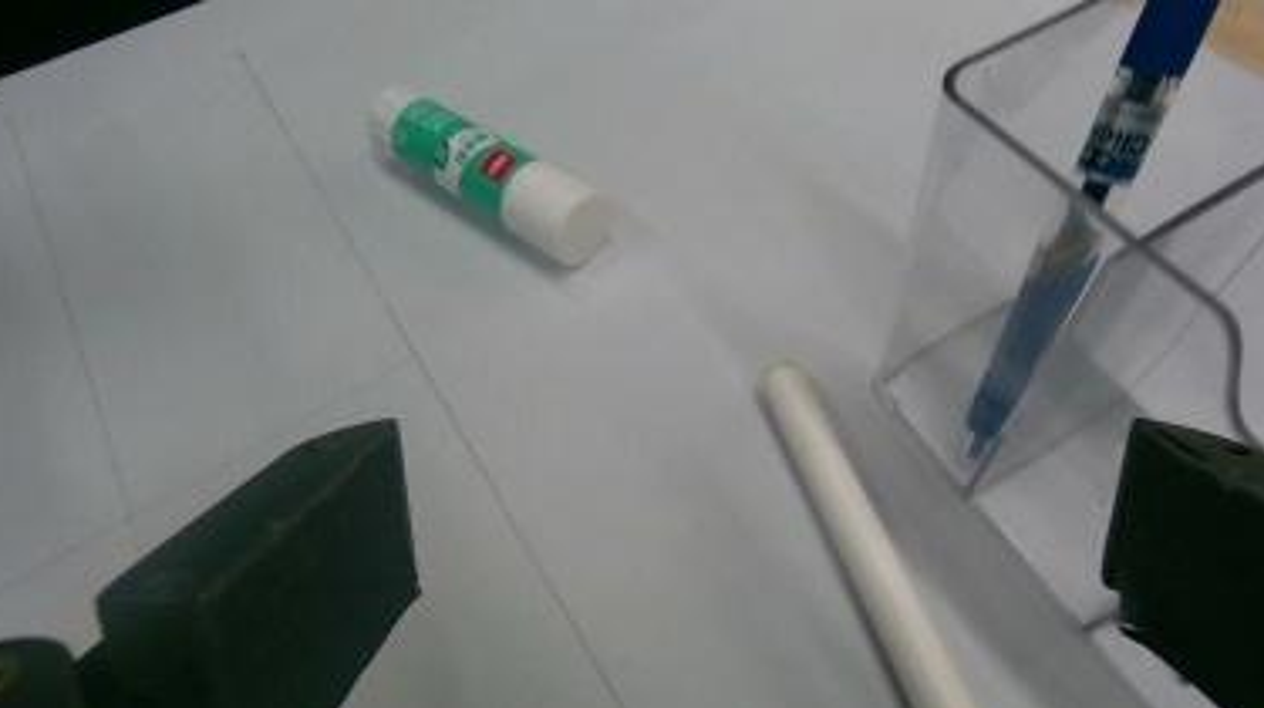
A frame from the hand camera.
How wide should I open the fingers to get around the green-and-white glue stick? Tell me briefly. In reality, the green-and-white glue stick is 2.3 cm wide.
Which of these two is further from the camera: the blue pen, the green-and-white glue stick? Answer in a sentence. Between the blue pen and the green-and-white glue stick, the object deeper in the scene is the green-and-white glue stick.
